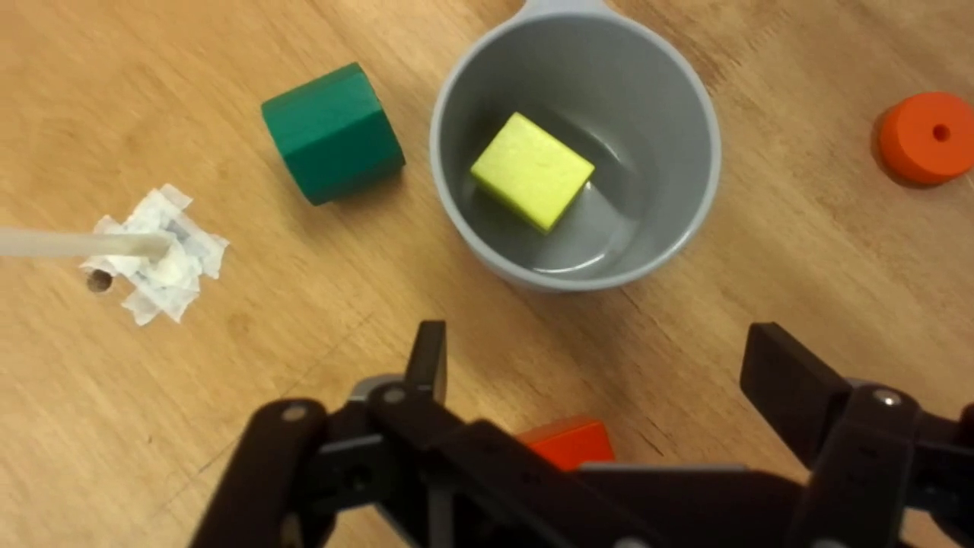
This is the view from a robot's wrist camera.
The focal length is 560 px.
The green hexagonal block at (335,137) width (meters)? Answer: 0.036
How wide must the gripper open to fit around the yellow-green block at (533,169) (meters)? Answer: 0.034
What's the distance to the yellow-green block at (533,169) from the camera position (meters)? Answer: 0.188
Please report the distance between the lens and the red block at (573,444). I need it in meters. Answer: 0.177
